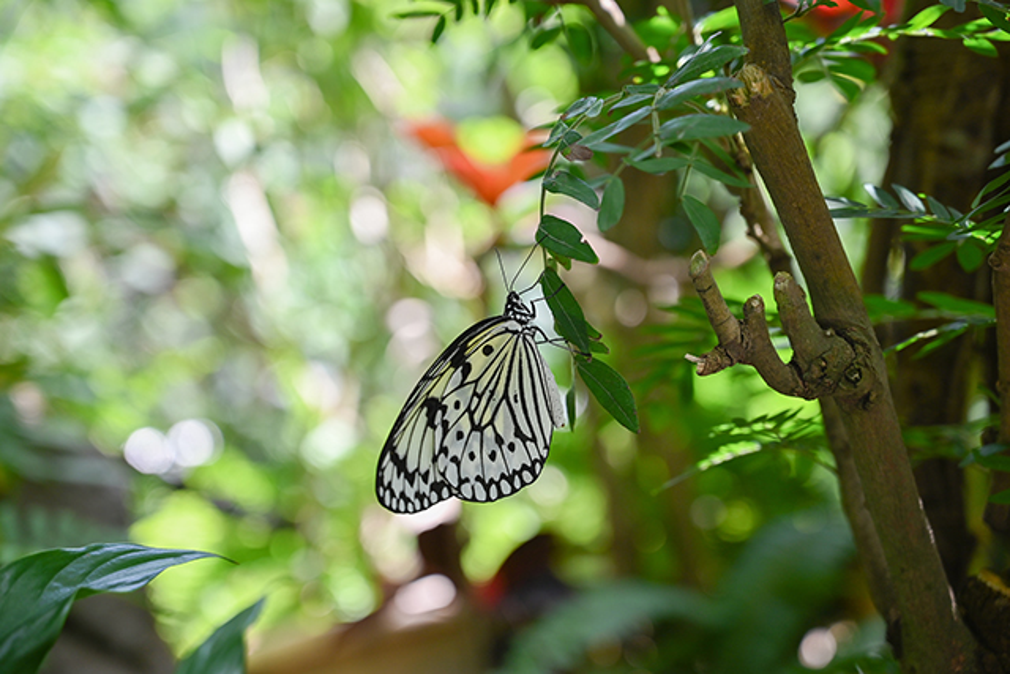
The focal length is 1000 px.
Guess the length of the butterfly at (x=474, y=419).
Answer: 0.065 metres
